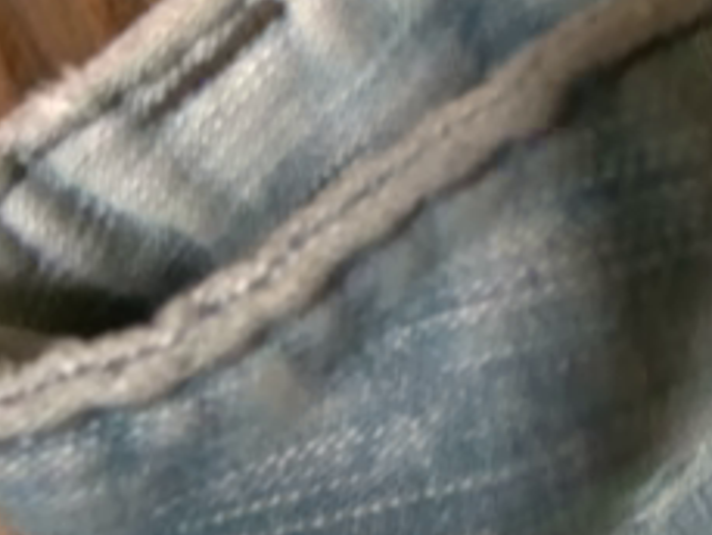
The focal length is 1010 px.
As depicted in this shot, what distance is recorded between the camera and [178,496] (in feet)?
0.24

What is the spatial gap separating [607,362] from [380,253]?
0.02 meters

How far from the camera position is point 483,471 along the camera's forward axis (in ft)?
0.25

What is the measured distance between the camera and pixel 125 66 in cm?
6.8

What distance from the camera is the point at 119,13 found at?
71mm

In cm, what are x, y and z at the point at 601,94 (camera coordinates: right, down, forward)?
(1.7, -1.2, 6.8)

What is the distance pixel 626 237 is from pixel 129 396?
3.6cm

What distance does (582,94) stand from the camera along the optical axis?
0.07 m

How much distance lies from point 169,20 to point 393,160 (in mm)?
17

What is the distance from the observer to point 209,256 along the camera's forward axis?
7.0 centimetres

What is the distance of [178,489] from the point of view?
72 millimetres

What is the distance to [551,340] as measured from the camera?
0.07m

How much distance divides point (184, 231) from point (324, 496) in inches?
0.83

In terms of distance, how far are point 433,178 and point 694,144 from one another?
0.063 ft

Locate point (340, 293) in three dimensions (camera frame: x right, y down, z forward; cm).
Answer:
(-0.1, 0.2, 7.0)

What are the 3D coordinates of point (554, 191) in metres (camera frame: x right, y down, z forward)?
(0.014, -0.005, 0.071)

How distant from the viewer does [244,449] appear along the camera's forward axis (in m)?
0.07
